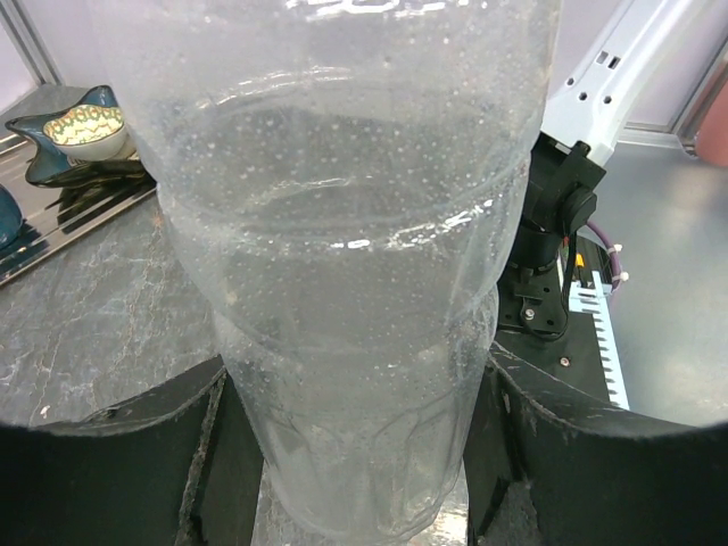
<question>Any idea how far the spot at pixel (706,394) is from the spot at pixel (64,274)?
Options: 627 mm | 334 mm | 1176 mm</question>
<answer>627 mm</answer>
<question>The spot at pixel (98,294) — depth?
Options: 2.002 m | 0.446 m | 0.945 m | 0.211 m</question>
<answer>0.446 m</answer>
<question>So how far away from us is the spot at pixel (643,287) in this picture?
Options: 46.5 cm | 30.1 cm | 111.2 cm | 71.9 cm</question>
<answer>46.5 cm</answer>
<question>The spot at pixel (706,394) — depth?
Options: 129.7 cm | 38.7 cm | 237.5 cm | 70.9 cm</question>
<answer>38.7 cm</answer>
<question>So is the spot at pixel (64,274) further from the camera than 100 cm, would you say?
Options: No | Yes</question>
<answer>No</answer>
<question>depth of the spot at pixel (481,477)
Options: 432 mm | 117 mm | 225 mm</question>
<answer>117 mm</answer>
